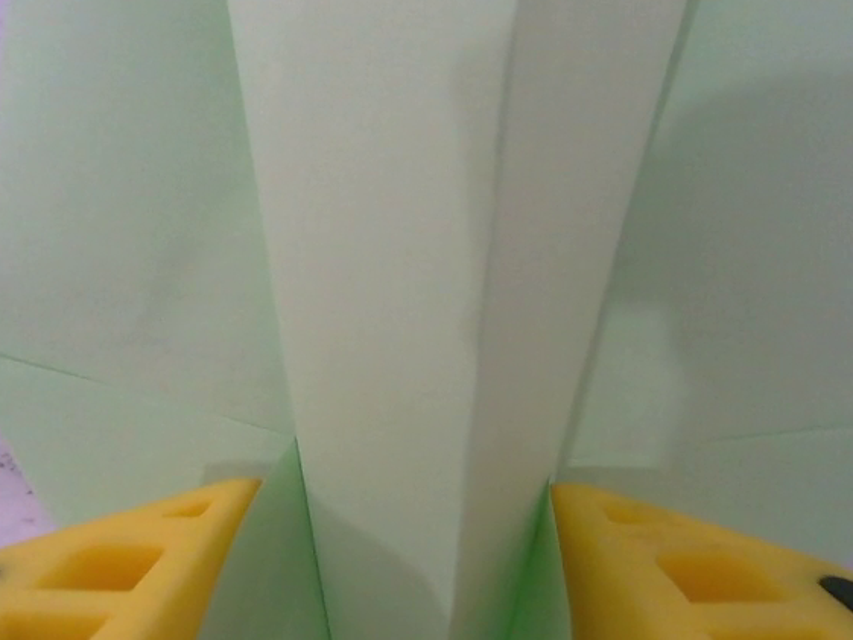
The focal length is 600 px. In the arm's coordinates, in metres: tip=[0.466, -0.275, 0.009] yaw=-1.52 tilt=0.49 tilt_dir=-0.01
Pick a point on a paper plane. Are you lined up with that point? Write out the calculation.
Paper plane: at (390, 256)
Where the gripper would land: (406, 512)
Offset right in the image ≈ -0.003 m
Offset up in the image ≈ 0.039 m
Image right, in the arm's axes = (cos(yaw), sin(yaw)) = (cos(-1.52), sin(-1.52)) = (0.051, -0.999)
Image up, in the arm's axes = (-sin(yaw), cos(yaw)) = (0.999, 0.051)
Move = offset right × image right + offset up × image up = -0.003 × (0.051, -0.999) + 0.039 × (0.999, 0.051) = (0.039, 0.005) m
Goal = tip + move = (0.466, -0.275) + (0.039, 0.005) = (0.505, -0.270) m
Length of the move = √(0.039² + 0.005²) = 0.039 m
Lined up (within 0.02 m)? 0.039 ≥ 0.02, so no
